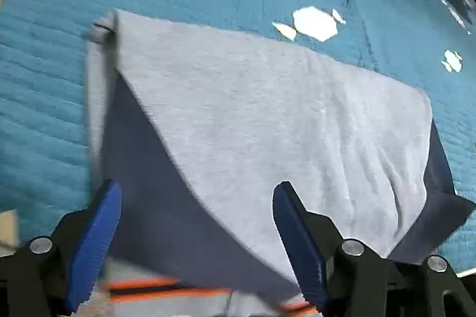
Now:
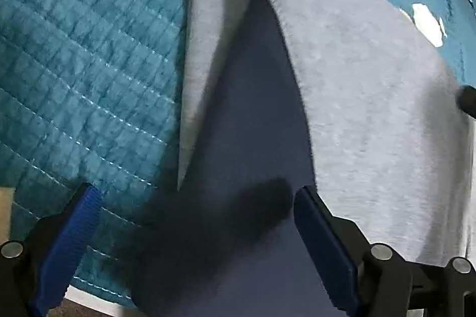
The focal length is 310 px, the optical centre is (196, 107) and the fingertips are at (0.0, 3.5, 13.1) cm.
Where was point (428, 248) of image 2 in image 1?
[329, 200]
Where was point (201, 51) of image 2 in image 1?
[95, 116]
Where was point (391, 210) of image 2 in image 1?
[264, 178]
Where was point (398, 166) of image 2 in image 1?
[259, 143]
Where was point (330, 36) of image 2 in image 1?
[169, 81]
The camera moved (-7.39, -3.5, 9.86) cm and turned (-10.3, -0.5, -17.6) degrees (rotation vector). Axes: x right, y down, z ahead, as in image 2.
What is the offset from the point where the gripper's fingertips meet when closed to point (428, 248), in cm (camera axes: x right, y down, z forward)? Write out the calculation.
Match in image 1: (329, 200)
Lens distortion: too large to triangulate
Depth ≈ 16.9 cm
Right of the camera ≈ 17.9 cm
Down from the camera ≈ 10.9 cm
Offset = (right, down, depth) − fingertips = (17.9, 10.9, 16.9) − (0.0, 3.5, 13.1) = (17.9, 7.4, 3.8) cm
Between the fingers? no
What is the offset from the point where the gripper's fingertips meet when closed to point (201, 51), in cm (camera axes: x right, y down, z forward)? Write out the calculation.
Match in image 1: (95, 116)
Lens distortion: small
Without the rotation = (95, 116) rotated by (10.3, 0.5, 17.6) degrees = (107, 30)
Shift in x = 107 − 201 = -94 px
Pixels from centre = 107 − 196 = -89 px
Depth = (focal length × move right − pixels from centre × move ahead) / shift = (310 × (-7.39) − (-89) × 9.86) / (-94) = (-2290.9 − (-877.54)) / (-94) = -1413.36 / (-94) = 15.0 cm
Right of the camera = (x − centre x) × depth / focal length = (201 − 196) × 15.0 / 310 = 0.2 cm
Down from the camera = (y − centre y) × depth / focal length = (51 − 107) × 15.0 / 310 = -2.7 cm
Offset = (right, down, depth) − fingertips = (0.2, -2.7, 15.0) − (0.0, 3.5, 13.1) = (0.2, -6.2, 1.9) cm
Between the fingers? no
